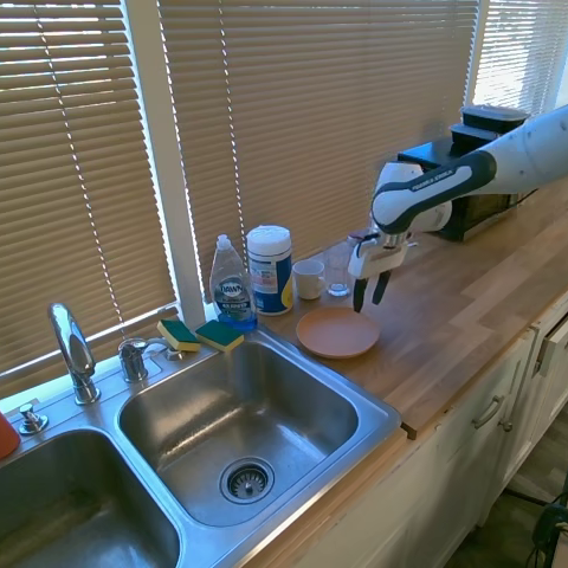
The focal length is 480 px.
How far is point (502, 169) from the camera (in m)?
0.78
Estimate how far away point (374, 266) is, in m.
1.07
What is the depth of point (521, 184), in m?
0.79
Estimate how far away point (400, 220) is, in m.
0.89
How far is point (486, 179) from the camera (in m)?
0.79
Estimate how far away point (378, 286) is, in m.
1.17
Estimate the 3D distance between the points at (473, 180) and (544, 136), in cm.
12.0
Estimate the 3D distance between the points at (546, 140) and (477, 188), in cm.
12.4
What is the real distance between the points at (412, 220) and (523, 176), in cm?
20.5
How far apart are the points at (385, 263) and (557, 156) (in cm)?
45.0
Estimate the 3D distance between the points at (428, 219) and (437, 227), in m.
0.05
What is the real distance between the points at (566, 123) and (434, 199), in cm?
22.7
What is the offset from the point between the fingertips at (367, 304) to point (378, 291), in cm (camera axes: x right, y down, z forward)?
2.9, -3.1, 2.0
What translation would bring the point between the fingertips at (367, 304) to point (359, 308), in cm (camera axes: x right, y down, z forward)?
-2.5, 0.6, -4.3
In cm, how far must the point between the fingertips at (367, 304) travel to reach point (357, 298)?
6.1
